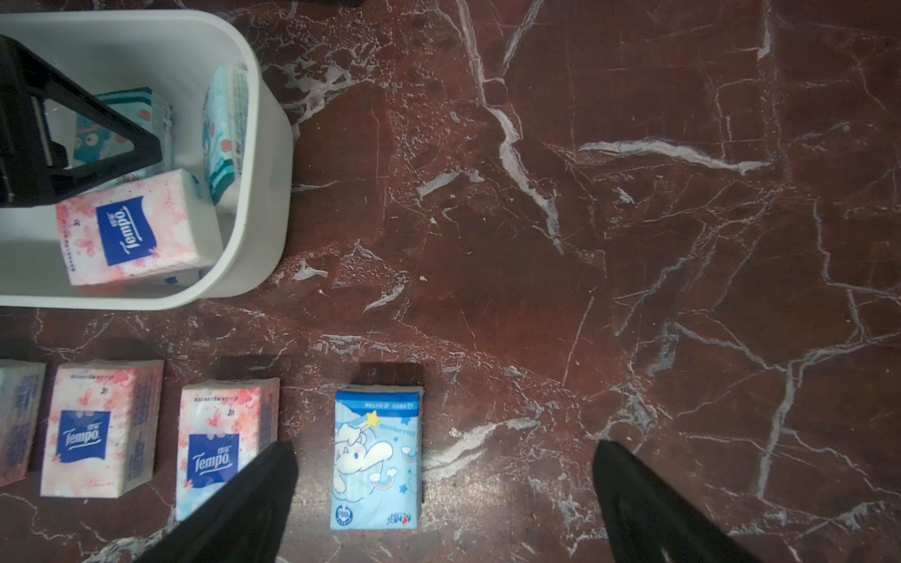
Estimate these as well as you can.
What distance along the pointing axis separates the jaws from the light blue packet at (377,458) in m? Format: JSON
Answer:
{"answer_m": 0.062}
What distance along the pointing axis separates the jaws from the pink packet at (132,229) in m? Format: JSON
Answer:
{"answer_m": 0.109}
Quick one: lateral offset from the jaws to the pink packet at (132,229) in m? Format: JSON Use signs: + is right.
Answer:
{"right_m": -0.179}
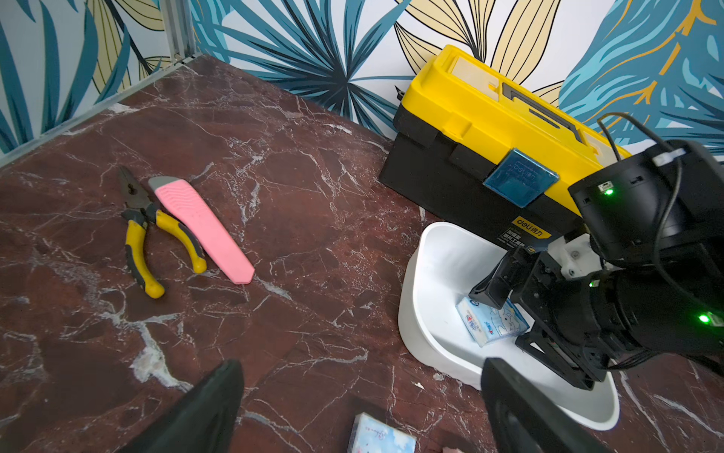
What distance along the pointing axis separates the jaws from the pliers at (137,235) in m? Format: JSON
Answer:
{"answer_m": 0.154}
Quick one: lateral offset from the jaws to the pliers at (137,235) in m? Format: JSON Use signs: + is right.
Answer:
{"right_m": -0.219}
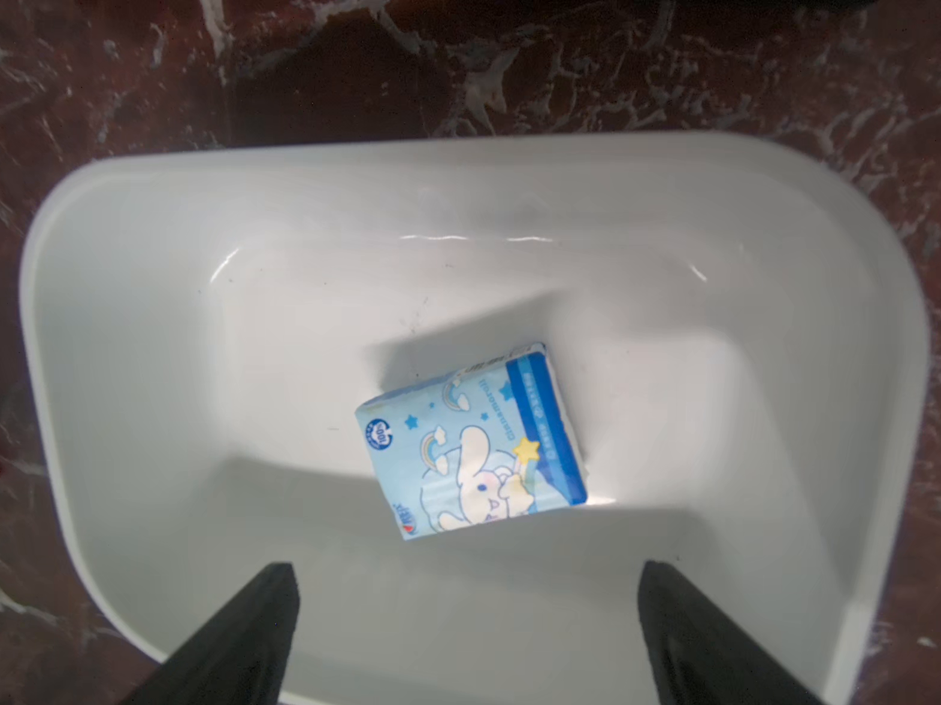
What distance along the pointing axis separates the jaws from the box at (149,299) in m? Format: JSON
Answer:
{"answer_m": 0.100}
Quick one: lateral offset from the jaws to the box at (149,299) in m? Format: JSON Use signs: + is right.
Answer:
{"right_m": -0.136}
